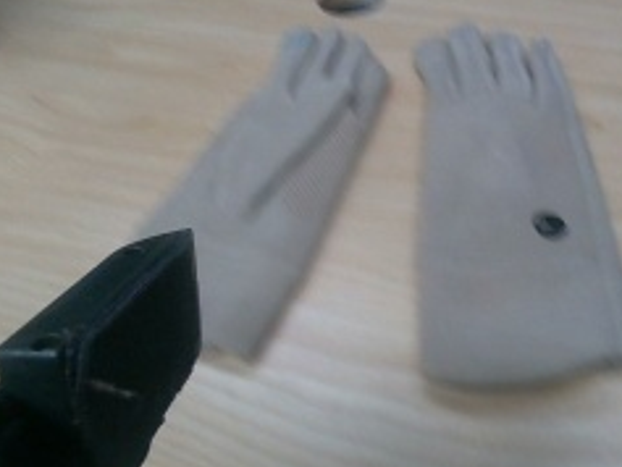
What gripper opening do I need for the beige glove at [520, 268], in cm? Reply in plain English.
About 8.7 centimetres across.
